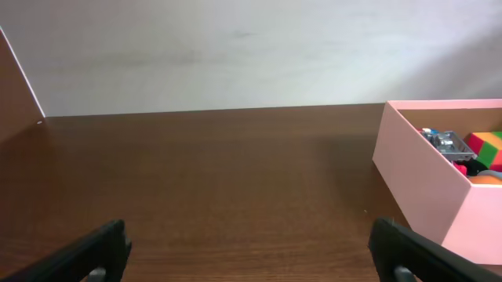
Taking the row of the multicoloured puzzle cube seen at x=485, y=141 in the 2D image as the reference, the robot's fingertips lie below it.
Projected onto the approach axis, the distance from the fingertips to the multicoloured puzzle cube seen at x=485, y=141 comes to 246 millimeters.
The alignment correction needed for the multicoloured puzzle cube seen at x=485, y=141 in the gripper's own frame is 326 millimeters right and 82 millimeters down.
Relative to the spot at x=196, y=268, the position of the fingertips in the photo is higher.
